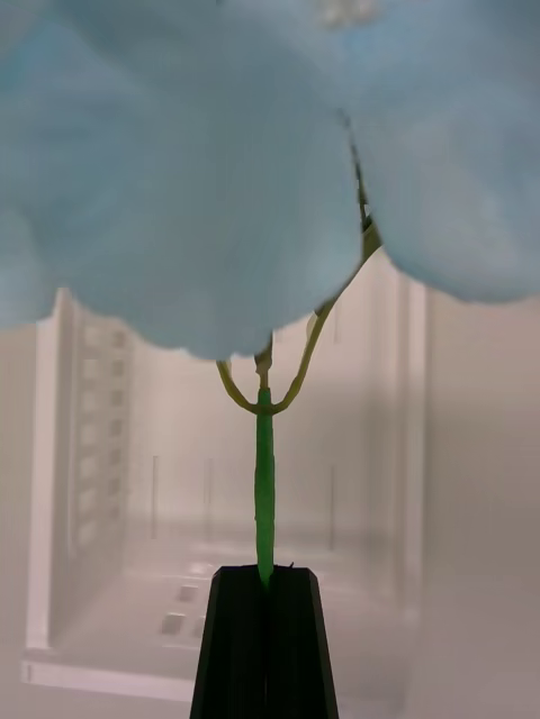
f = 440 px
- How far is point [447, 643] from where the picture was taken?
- 372 mm
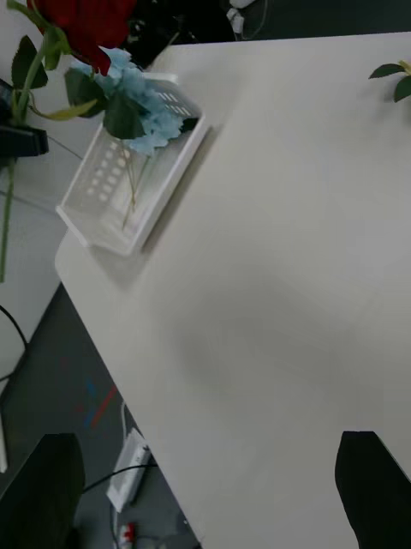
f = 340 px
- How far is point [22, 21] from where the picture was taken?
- 1813 mm
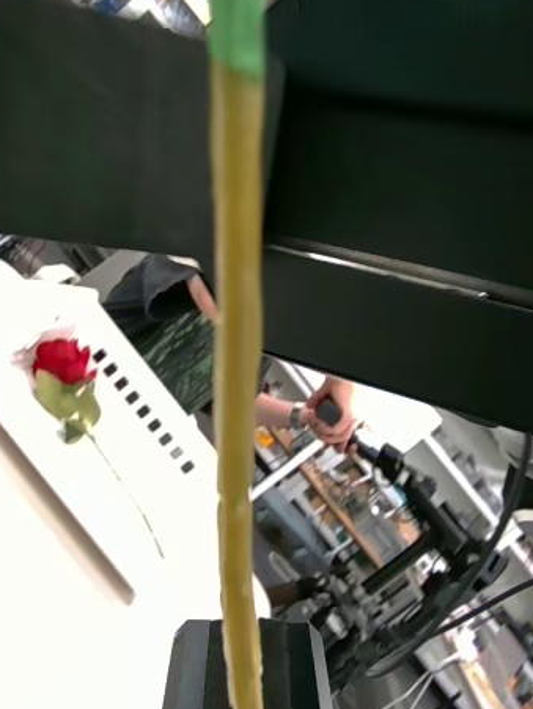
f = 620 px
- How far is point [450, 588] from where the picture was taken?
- 1106 mm
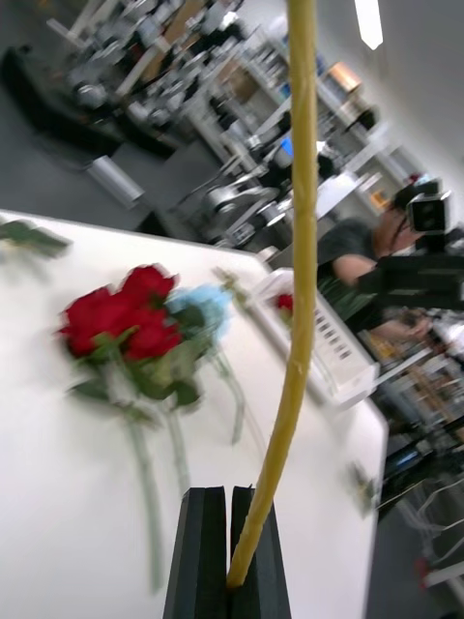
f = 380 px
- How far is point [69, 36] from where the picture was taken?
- 3429 mm
